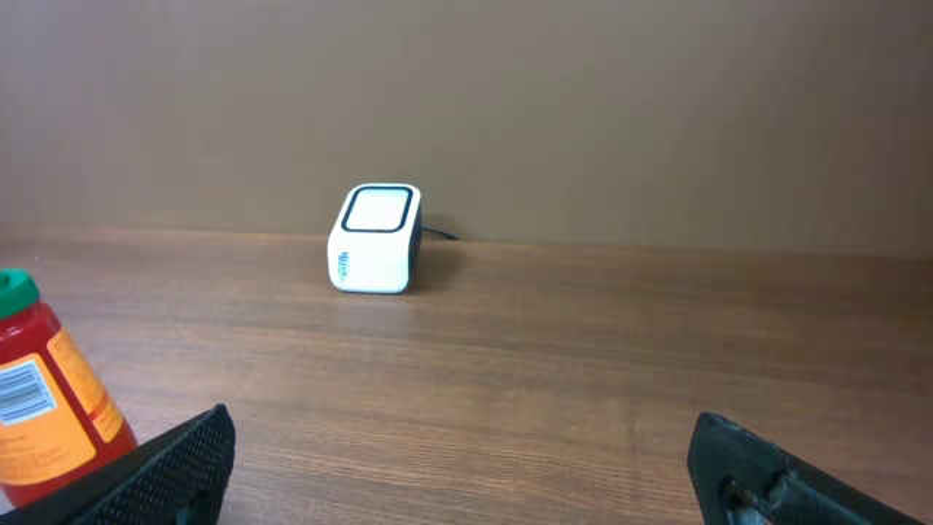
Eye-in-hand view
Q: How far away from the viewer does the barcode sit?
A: From where the picture was taken, the barcode is about 0.235 m away.
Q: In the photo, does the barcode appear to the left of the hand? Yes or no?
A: Yes
